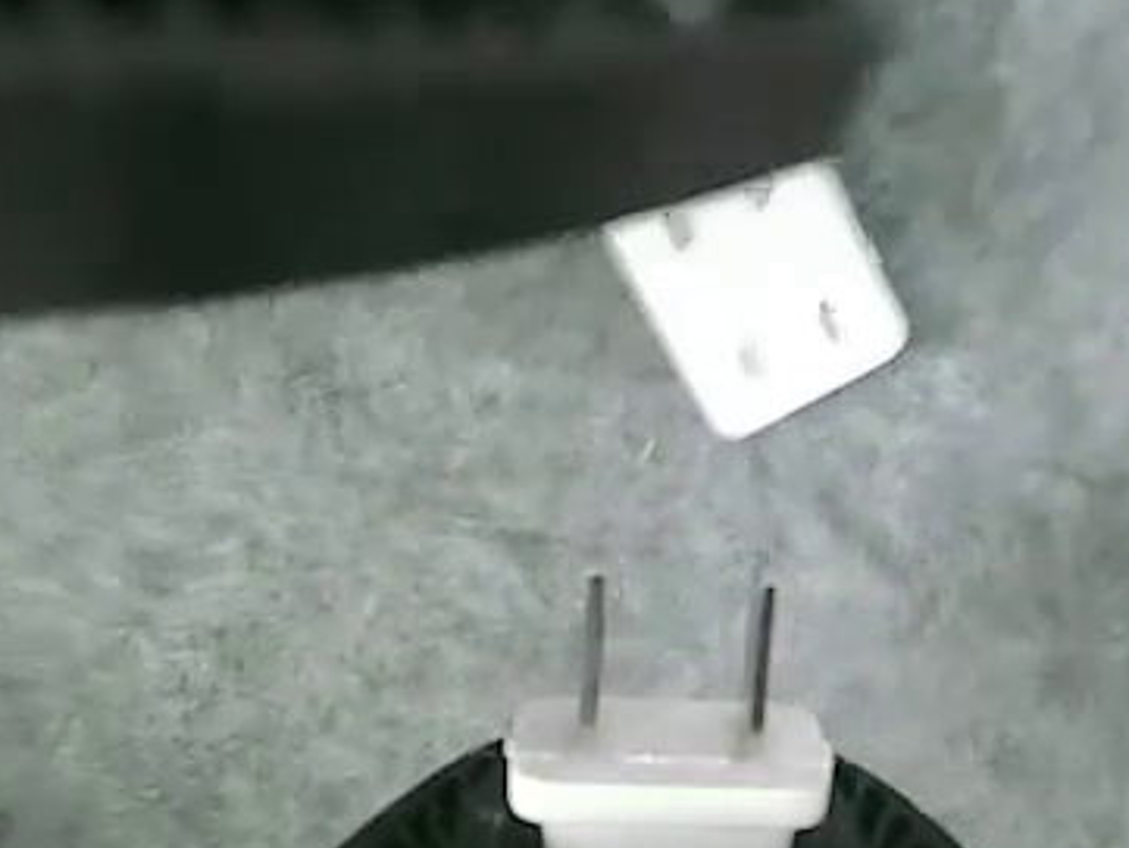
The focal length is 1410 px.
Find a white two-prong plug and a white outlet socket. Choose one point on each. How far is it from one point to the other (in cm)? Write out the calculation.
White two-prong plug: pixel (667, 768), depth ≈ 11.8 cm
White outlet socket: pixel (758, 305), depth ≈ 19.3 cm
Gap in the image plane ≈ 5.3 cm
Depth gap = 19.3 − 11.8 = 7.5 cm
Total distance = √(gap in the image plane² + depth gap²) = √(5.3² + 7.5²) = 9.2 cm
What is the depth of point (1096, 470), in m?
0.224
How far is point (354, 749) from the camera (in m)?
0.237
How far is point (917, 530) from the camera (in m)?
0.226
